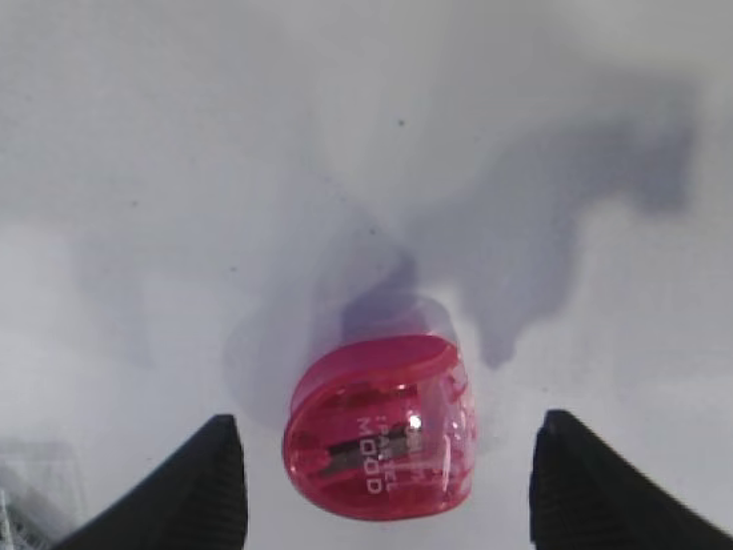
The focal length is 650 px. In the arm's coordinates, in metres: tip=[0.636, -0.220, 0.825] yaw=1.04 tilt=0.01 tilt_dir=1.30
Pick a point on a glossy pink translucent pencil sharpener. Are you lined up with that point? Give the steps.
Glossy pink translucent pencil sharpener: at (379, 432)
Spot straight below the gripper: (383, 396)
Gap right in the picture ≈ -0.001 m
Gap up in the picture ≈ -0.009 m
Picture right, in the arm's axes = (cos(yaw), sin(yaw)) = (cos(1.04), sin(1.04)) = (0.506, 0.862)
Picture up, in the arm's axes = (-sin(yaw), cos(yaw)) = (-0.862, 0.506)
Move = gap right × picture right + gap up × picture up = -0.001 × (0.506, 0.862) + (-0.009) × (-0.862, 0.506) = (0.007, -0.005) m
Goal = tip + move = (0.636, -0.220) + (0.007, -0.005) = (0.643, -0.225) m
Length of the move = √(0.007² + (-0.005)²) = 0.009 m
Lined up (within 0.02 m)? 0.009 < 0.02, so yes
